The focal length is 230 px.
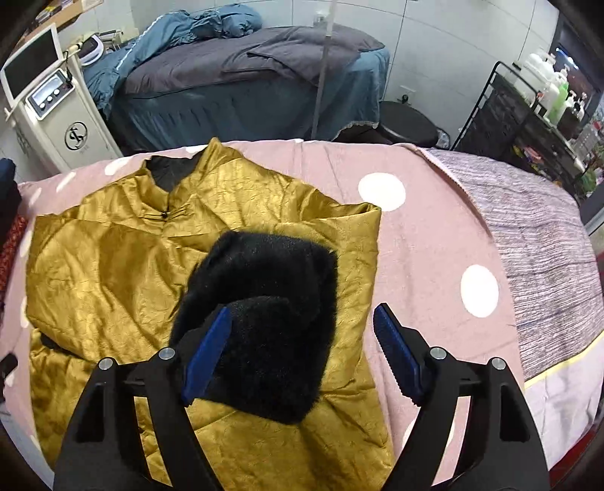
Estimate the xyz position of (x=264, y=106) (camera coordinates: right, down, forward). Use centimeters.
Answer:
(-11.9, -46.8, 67.2)

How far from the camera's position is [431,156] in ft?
1.12

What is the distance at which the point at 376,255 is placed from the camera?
216 mm

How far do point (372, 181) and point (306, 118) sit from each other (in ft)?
1.56

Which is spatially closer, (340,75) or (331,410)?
(331,410)

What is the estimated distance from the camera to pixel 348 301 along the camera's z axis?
0.20 meters

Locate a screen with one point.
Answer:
(46,93)

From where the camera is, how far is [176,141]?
107.0cm

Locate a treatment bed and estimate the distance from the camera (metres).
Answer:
(242,76), 0.569 metres

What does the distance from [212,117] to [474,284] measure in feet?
3.30

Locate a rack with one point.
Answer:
[499,112]

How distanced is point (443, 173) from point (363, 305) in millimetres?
279

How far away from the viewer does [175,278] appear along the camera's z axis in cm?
21.1

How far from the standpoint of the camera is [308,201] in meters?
0.29

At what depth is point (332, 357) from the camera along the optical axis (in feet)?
0.60

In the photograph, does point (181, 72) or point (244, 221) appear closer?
point (244, 221)

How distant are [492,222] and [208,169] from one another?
1.433ft

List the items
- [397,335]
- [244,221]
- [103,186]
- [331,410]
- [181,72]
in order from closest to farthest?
[397,335] → [331,410] → [244,221] → [103,186] → [181,72]

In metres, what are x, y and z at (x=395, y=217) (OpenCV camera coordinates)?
(0.128, -0.039, 0.293)

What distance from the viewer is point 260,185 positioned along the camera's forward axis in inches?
10.19
